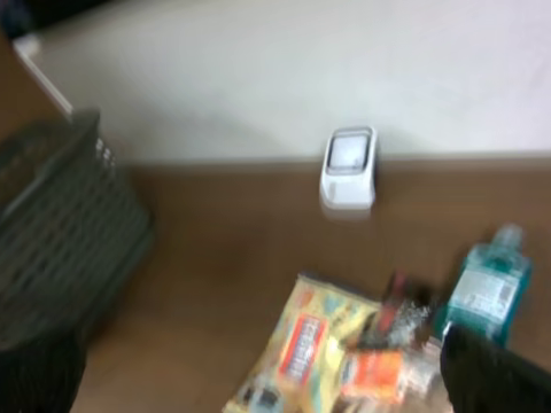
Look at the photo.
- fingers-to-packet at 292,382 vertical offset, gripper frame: 317 millimeters down
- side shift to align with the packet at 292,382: 35 millimeters to the right
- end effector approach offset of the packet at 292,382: 254 millimeters
